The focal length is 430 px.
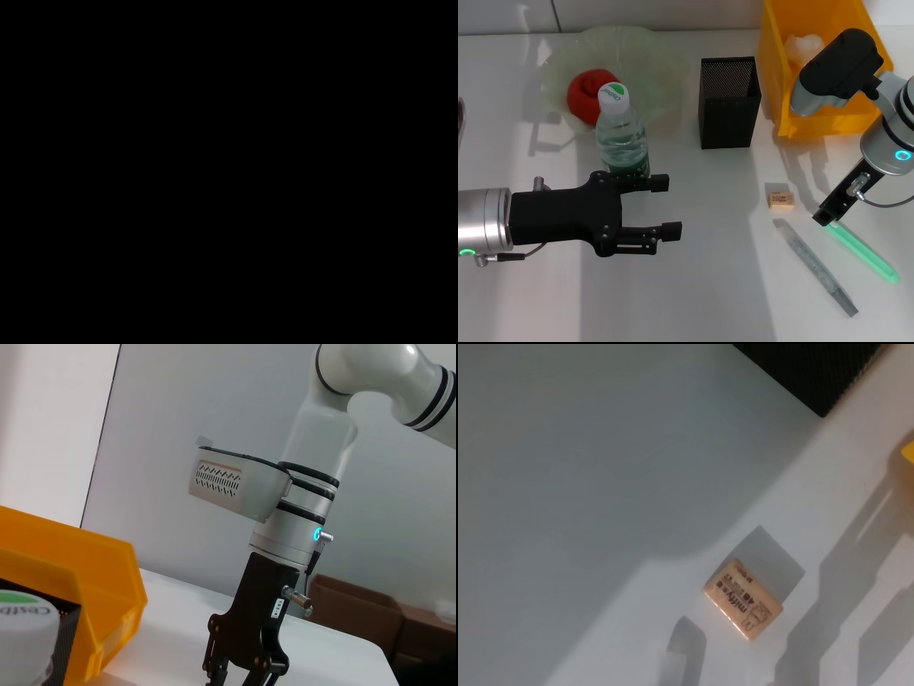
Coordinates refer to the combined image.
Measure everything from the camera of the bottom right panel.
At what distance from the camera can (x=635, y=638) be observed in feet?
0.661

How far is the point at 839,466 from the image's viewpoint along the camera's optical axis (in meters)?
0.213

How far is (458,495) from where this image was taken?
0.212 meters

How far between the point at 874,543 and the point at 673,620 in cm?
10.2

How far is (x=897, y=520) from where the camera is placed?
0.686 ft

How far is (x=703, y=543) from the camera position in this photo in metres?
0.208

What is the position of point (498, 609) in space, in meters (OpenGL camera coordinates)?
(-0.090, -0.044, -0.204)

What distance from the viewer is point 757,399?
0.219 metres

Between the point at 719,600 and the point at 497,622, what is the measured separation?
0.104 m

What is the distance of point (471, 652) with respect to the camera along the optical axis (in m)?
0.201

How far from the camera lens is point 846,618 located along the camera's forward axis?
0.663 ft

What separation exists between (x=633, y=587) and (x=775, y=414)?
11.1cm

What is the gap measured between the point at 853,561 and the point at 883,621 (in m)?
0.030

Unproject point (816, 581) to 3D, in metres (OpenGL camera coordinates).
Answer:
(0.059, -0.031, -0.205)
